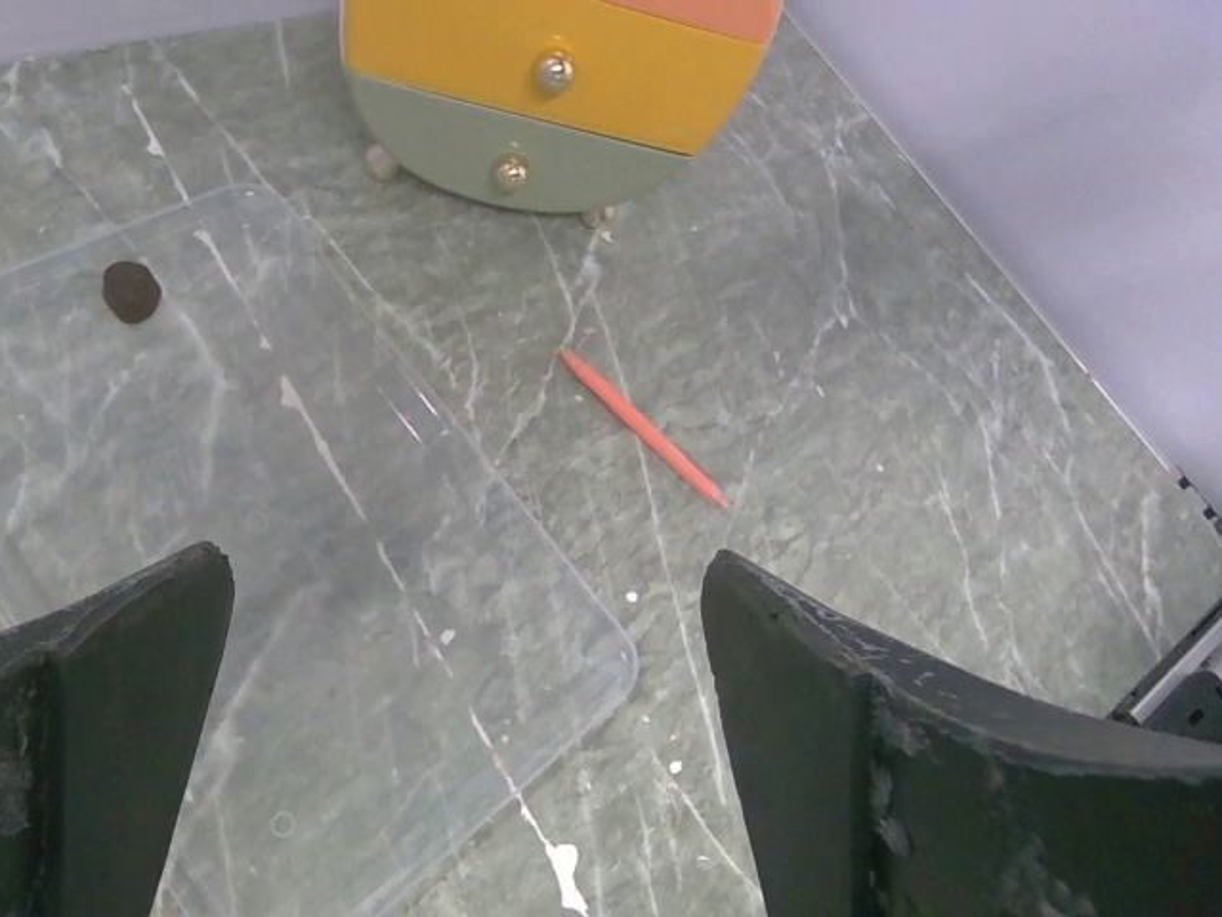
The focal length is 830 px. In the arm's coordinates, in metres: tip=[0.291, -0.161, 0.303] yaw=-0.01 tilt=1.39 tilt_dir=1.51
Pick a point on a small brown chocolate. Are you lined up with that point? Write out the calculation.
Small brown chocolate: pixel (130, 281)
Spot straight below the gripper: (319, 775)
Gap right in the picture ≈ -0.135 m
Gap up in the picture ≈ 0.248 m
Picture right, in the arm's axes = (cos(yaw), sin(yaw)) = (cos(-0.01), sin(-0.01)) = (1.000, -0.010)
Picture up, in the arm's axes = (-sin(yaw), cos(yaw)) = (0.010, 1.000)
Move = gap right × picture right + gap up × picture up = -0.135 × (1.000, -0.010) + 0.248 × (0.010, 1.000) = (-0.133, 0.249) m
New position = tip + move = (0.291, -0.161) + (-0.133, 0.249) = (0.158, 0.088) m
Distance to move = √((-0.133)² + 0.249²) = 0.282 m
Lined up (within 0.02 m)? 0.282 ≥ 0.02, so no
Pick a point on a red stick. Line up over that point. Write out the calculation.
Red stick: pixel (631, 415)
Spot straight below the gripper: (319, 775)
Gap right in the picture ≈ 0.168 m
Gap up in the picture ≈ 0.222 m
Picture right, in the arm's axes = (cos(yaw), sin(yaw)) = (cos(-0.01), sin(-0.01)) = (1.000, -0.010)
Picture up, in the arm's axes = (-sin(yaw), cos(yaw)) = (0.010, 1.000)
Move = gap right × picture right + gap up × picture up = 0.168 × (1.000, -0.010) + 0.222 × (0.010, 1.000) = (0.170, 0.220) m
New position = tip + move = (0.291, -0.161) + (0.170, 0.220) = (0.461, 0.059) m
Distance to move = √(0.170² + 0.220²) = 0.278 m
Lined up to begin with (within 0.02 m)? 0.278 ≥ 0.02, so no
